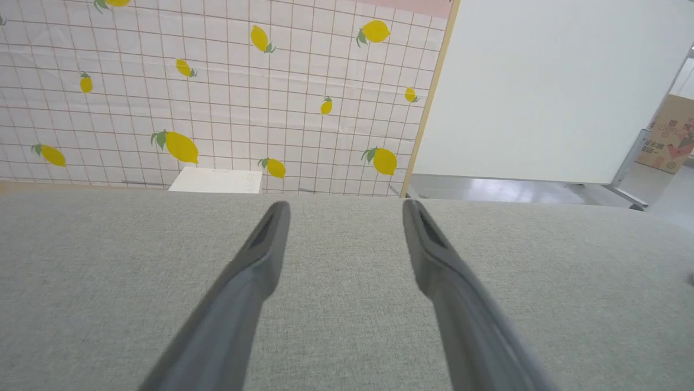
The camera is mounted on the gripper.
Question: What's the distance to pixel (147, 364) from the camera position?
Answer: 16.0 cm

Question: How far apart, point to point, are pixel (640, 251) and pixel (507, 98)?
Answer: 83.1 cm

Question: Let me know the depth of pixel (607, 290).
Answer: 28.3 cm

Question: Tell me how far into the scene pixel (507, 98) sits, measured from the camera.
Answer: 105.1 cm

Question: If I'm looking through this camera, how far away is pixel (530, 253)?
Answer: 31.8 cm

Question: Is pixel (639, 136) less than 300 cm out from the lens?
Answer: yes

